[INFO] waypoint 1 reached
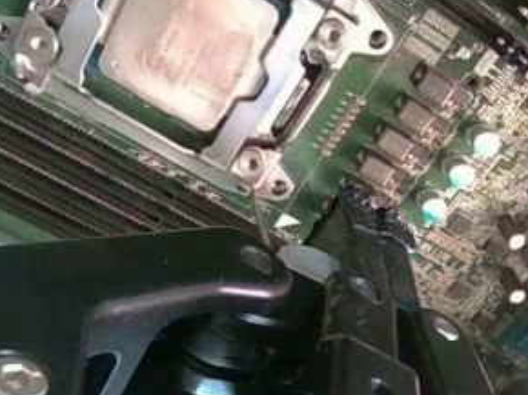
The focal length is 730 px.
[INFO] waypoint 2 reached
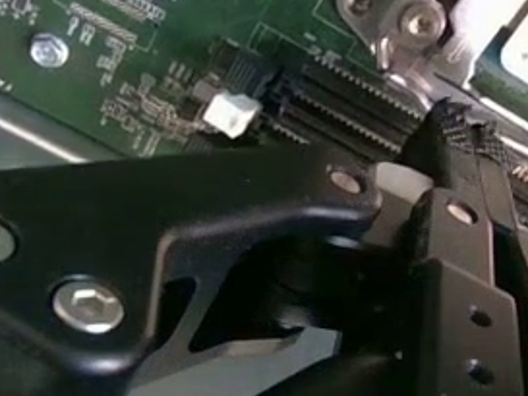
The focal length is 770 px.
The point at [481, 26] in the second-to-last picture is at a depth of 210 mm.
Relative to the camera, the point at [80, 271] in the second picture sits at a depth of 77 mm.
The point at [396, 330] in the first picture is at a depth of 111 mm.
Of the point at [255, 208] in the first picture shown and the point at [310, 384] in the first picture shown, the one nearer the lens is the point at [310, 384] in the first picture shown.
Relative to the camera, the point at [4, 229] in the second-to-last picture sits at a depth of 248 mm.
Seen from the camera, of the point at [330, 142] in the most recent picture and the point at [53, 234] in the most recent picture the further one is the point at [330, 142] in the most recent picture.
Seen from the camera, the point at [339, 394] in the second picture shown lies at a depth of 80 mm.
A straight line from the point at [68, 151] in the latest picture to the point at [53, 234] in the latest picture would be 110 mm long.
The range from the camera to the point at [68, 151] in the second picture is 187 mm.
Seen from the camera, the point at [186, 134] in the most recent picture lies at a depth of 184 mm.
